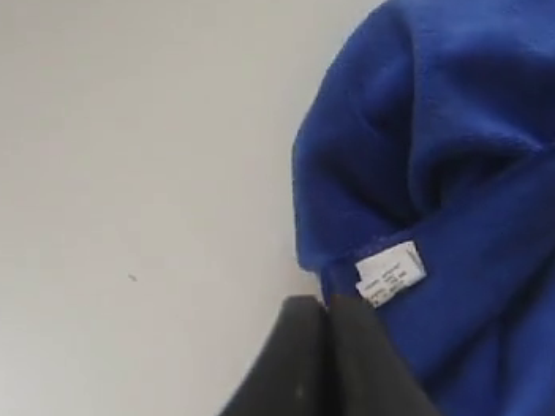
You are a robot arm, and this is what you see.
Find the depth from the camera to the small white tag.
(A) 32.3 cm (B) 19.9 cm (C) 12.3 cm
(A)
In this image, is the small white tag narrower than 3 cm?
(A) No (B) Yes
(B)
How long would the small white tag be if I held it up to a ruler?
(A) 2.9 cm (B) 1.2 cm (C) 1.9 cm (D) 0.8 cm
(A)
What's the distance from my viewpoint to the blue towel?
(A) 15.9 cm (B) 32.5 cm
(B)
